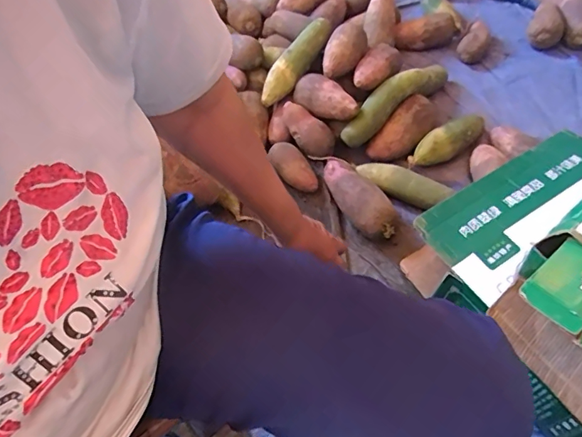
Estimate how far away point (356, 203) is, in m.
0.835
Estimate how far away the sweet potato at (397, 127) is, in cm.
94.3
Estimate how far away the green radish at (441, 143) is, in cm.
94.6
